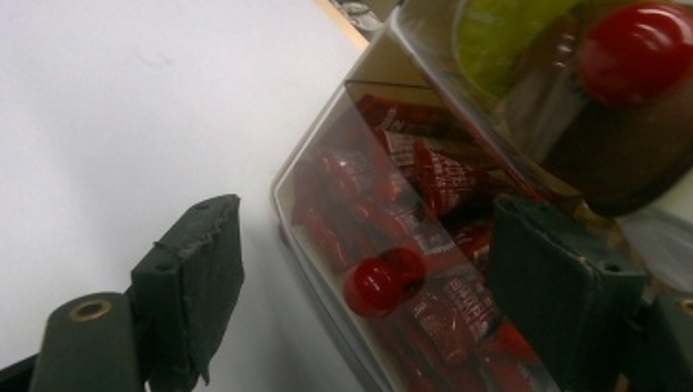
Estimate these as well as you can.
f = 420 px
The actual distance between the surface at (164,290) and the surface at (8,124) is close to 13.7 cm.
The distance from the surface at (189,101) to the surface at (257,259) is 9.7 cm.
Looking at the surface at (221,103) and the surface at (661,6), what sits nearer the lens is the surface at (661,6).
The z-distance from the camera to the surface at (164,290) is 6.5 cm.
Looking through the camera, the surface at (257,259) is about 17.6 cm away.
The distance from the camera to the surface at (8,124) comes out to 15.0 cm.
